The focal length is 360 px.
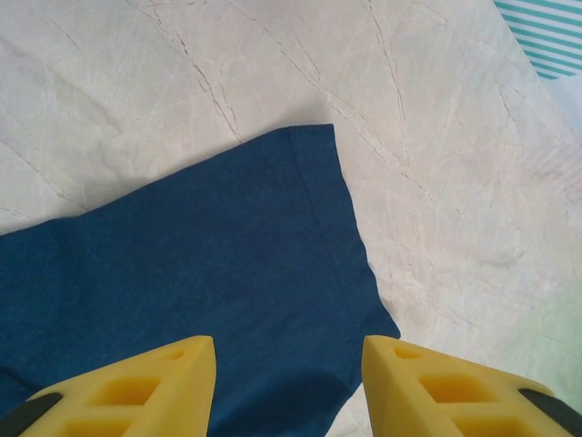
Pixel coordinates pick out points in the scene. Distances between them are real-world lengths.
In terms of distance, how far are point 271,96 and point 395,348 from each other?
0.498ft

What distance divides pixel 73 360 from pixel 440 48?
0.931 feet

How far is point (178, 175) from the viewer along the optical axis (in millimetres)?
177

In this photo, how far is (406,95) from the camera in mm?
232

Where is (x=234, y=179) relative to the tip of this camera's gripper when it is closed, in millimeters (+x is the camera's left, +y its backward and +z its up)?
(28, -95, 56)

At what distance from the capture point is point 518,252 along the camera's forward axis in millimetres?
307

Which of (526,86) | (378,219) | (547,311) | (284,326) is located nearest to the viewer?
(284,326)

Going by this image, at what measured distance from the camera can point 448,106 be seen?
0.817 feet

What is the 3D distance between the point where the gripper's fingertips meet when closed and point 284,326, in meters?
0.12

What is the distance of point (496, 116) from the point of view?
27.1 cm

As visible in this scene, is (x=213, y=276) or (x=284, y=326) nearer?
(x=213, y=276)

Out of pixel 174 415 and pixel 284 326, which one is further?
pixel 284 326

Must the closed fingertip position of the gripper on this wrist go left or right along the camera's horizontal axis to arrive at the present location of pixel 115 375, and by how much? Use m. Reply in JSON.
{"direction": "left", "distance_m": 0.035}

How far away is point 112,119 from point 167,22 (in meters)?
0.05

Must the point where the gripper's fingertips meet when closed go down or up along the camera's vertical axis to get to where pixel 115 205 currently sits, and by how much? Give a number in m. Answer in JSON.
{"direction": "up", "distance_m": 0.042}

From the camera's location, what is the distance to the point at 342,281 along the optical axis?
0.23 metres

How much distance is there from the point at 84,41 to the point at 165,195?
0.07m

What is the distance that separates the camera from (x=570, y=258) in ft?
1.12

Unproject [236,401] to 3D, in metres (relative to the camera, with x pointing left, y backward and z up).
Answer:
(0.028, -0.207, -0.106)

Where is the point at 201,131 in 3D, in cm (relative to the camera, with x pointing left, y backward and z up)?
(4.3, -18.1, 4.5)

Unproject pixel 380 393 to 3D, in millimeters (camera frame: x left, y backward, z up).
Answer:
(-21, -78, -38)

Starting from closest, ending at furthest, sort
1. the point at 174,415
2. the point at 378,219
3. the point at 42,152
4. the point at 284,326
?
1. the point at 174,415
2. the point at 42,152
3. the point at 284,326
4. the point at 378,219

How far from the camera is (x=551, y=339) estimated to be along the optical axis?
348mm

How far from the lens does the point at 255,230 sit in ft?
0.65

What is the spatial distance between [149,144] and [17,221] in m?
0.07

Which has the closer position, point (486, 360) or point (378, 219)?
point (378, 219)

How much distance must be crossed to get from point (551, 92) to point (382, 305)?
0.772 feet
